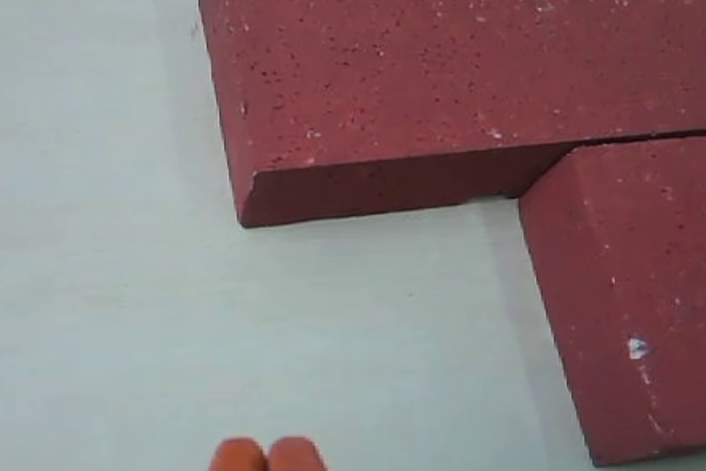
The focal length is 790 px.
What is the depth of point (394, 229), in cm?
34.3
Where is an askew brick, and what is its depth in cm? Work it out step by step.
Position in the image: (649, 234)
Endpoints: (643, 144), (669, 452)
Size in the image = √((669 − 643)² + (452 − 144)²) = 309 px
Physical size ≈ 12.0 cm
Distance = focal length × physical size ÷ size in the image = 790 × 12.0 ÷ 309 = 30.7 cm
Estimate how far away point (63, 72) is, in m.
0.346
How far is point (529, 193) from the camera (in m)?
0.345
